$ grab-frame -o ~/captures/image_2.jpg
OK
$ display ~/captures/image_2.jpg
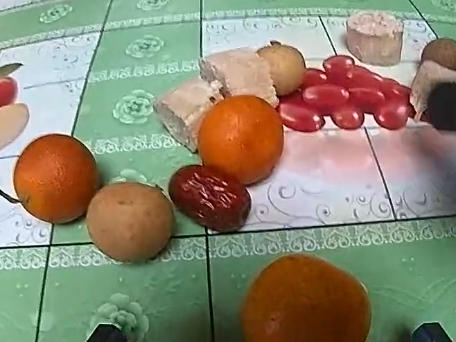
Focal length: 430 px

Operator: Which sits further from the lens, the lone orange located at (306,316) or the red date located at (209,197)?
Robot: The red date is the farther one.
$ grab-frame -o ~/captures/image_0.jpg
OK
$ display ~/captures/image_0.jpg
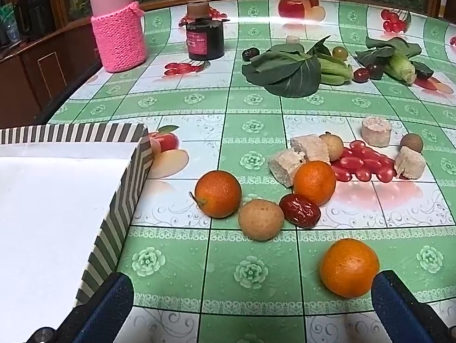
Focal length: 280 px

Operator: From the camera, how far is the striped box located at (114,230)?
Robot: About 16.0cm from the camera.
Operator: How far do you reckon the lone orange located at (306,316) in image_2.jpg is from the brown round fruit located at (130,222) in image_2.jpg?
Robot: Around 5.8cm.
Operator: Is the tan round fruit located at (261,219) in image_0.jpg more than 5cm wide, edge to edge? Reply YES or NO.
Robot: NO
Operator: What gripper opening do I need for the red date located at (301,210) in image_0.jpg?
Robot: Around 1.8cm across.
